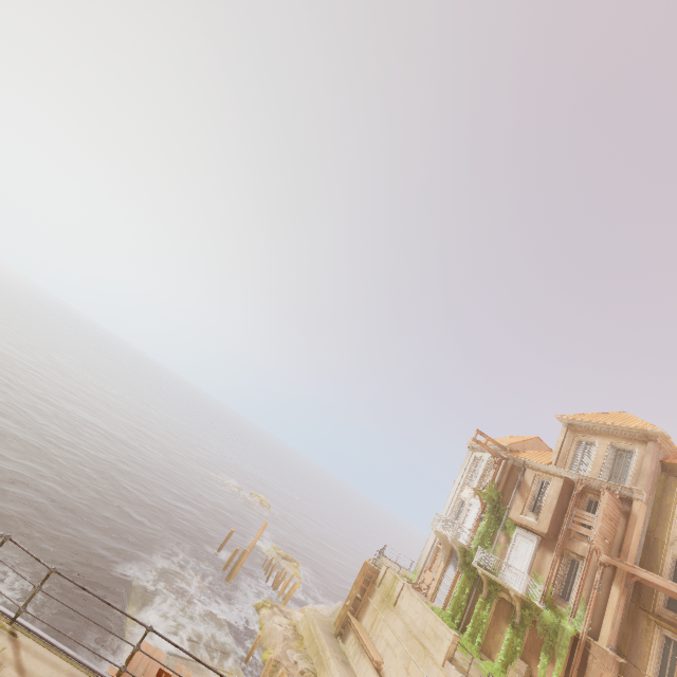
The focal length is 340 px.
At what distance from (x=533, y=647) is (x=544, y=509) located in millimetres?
7543

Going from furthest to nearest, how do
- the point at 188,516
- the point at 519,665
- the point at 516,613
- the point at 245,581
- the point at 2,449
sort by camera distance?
1. the point at 188,516
2. the point at 245,581
3. the point at 2,449
4. the point at 516,613
5. the point at 519,665

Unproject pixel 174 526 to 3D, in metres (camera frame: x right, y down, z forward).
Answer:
(-16.96, 19.36, 34.91)

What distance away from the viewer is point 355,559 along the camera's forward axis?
74625 mm

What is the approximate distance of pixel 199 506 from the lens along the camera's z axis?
149ft

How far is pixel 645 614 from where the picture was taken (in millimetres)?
17719

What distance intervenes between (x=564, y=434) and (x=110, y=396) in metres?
89.2

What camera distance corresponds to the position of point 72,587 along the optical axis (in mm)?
19406

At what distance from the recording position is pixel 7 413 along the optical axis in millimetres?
36281

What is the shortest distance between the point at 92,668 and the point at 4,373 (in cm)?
5953

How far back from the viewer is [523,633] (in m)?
19.7

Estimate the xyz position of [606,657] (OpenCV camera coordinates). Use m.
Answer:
(13.26, 15.77, 16.73)

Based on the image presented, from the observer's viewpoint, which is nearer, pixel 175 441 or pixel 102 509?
pixel 102 509

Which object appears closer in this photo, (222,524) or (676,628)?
(676,628)

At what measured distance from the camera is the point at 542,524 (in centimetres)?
2227

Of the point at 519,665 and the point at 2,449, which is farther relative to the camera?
the point at 2,449

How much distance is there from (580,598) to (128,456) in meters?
50.9

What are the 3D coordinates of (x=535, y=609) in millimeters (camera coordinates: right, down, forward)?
(11547, 15881, 19812)

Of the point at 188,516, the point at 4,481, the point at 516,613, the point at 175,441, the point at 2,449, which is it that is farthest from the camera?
the point at 175,441

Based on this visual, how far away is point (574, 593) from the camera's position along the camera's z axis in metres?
19.4

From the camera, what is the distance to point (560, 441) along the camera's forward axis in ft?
81.7

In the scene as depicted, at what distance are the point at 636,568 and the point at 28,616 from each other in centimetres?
3012

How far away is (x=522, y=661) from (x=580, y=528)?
8119 mm
